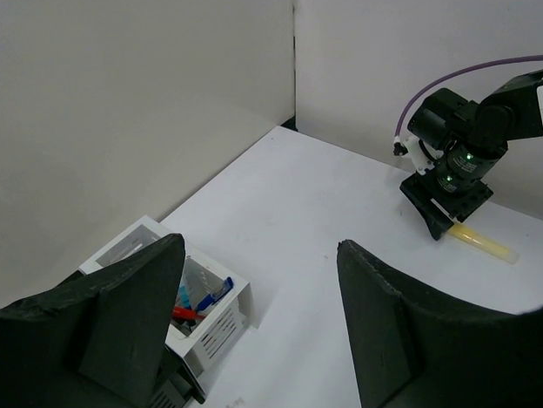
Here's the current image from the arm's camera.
> Compute the depth of the spot at pixel (x=38, y=379) in camera coordinates. (in inches)
2.5
> By how much does the camera's distance to the spot at pixel (x=313, y=293) exceed its distance to the spot at pixel (x=137, y=362) (inches)?
16.8
> If I drew a straight line from the spot at pixel (x=38, y=379) to the spot at pixel (x=313, y=293), how long would it be (inches)?
19.3
